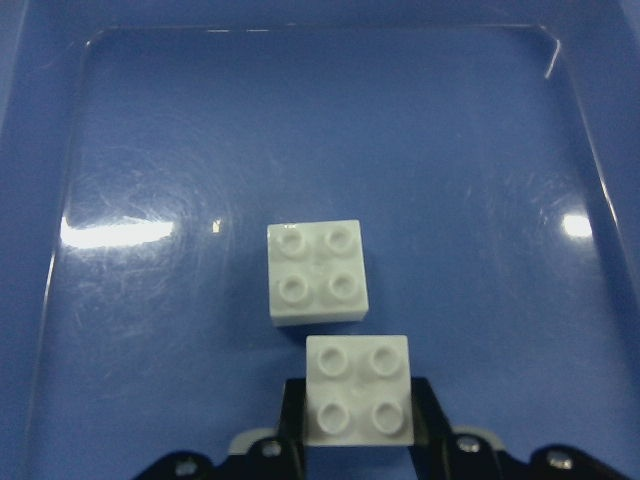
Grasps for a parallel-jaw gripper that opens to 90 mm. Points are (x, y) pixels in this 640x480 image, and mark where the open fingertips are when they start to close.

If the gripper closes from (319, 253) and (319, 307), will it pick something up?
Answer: No

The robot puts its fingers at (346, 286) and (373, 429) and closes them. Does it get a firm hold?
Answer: No

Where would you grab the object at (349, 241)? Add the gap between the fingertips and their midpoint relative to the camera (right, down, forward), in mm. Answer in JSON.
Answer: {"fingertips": [[238, 284], [389, 274]], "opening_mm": 54, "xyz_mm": [-3, 14, 166]}

